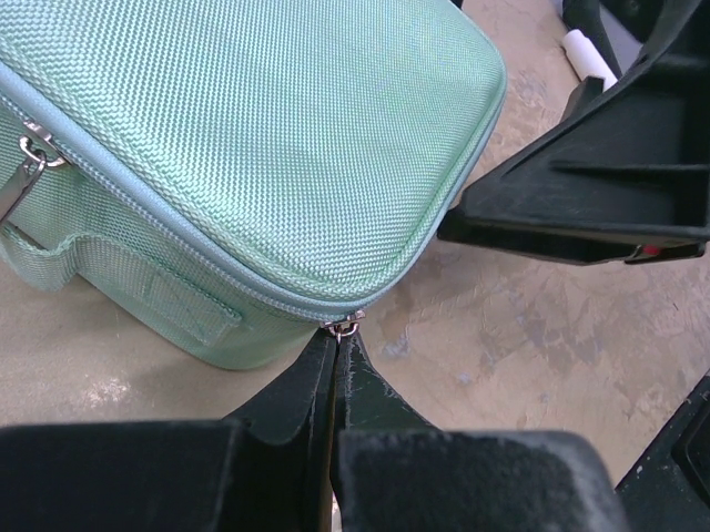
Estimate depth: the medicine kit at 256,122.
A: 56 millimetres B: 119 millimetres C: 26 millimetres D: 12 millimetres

B

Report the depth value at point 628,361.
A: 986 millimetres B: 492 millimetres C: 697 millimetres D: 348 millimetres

D

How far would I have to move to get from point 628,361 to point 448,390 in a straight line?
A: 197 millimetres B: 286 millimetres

A

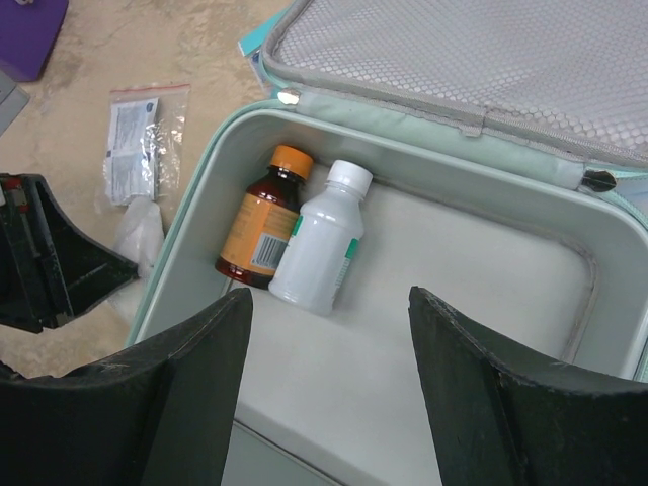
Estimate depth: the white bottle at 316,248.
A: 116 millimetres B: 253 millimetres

B

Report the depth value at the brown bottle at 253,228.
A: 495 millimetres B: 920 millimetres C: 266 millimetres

C

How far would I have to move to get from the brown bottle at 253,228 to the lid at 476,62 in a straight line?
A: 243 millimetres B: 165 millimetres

B

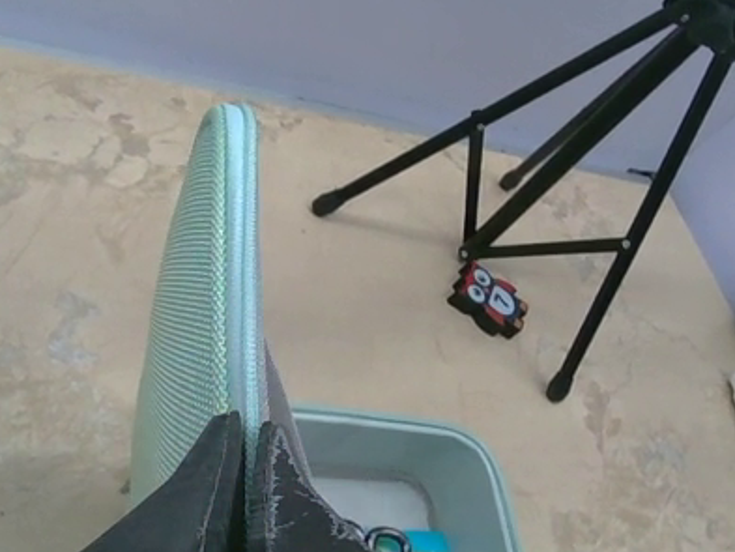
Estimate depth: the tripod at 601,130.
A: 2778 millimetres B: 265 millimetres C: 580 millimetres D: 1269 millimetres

C

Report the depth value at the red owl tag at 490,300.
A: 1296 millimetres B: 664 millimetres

B

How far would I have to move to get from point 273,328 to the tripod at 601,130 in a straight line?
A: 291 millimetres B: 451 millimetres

A

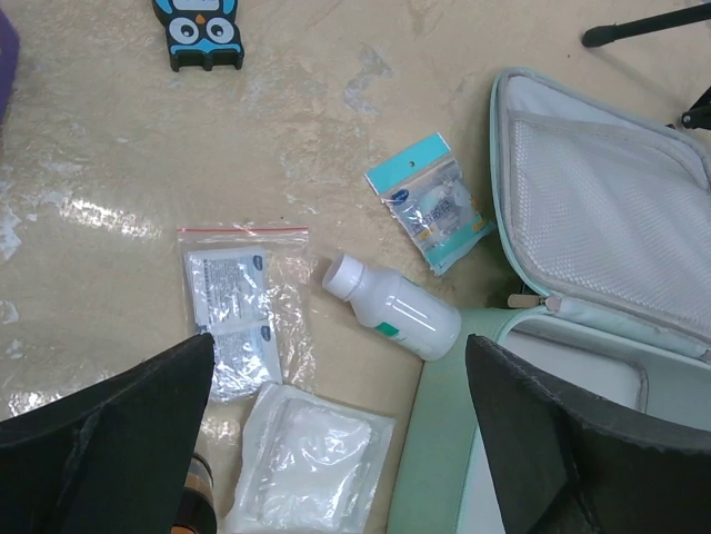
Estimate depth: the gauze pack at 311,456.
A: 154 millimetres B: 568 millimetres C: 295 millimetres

C

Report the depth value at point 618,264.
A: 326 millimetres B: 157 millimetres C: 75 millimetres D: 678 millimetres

A

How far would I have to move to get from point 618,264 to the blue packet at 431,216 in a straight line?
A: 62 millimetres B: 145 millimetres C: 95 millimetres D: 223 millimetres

B

